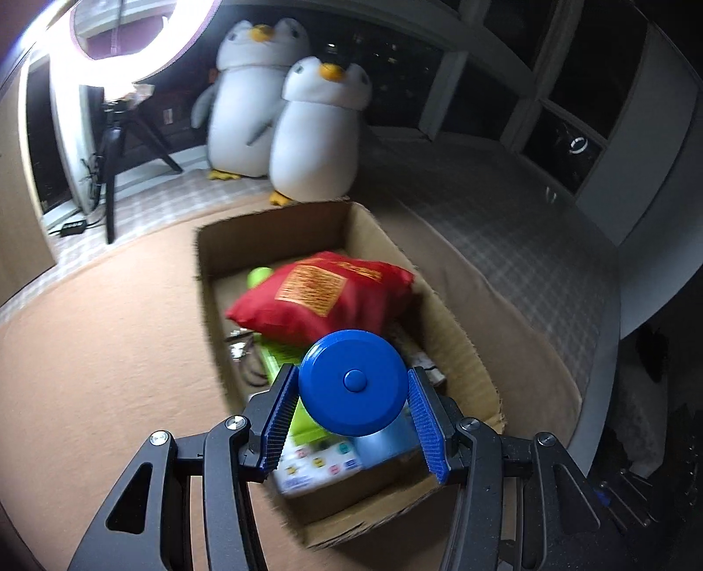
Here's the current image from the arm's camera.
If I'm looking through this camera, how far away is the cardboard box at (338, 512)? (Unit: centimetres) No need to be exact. It's 15 centimetres away.
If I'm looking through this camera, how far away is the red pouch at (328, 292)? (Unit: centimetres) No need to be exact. It's 18 centimetres away.
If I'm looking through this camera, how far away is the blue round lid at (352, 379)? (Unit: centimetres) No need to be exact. It's 10 centimetres away.
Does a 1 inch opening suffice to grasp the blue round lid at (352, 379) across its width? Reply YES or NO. NO
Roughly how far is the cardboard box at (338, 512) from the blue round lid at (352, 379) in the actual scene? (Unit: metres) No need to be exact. Roughly 0.13 metres in a straight line.
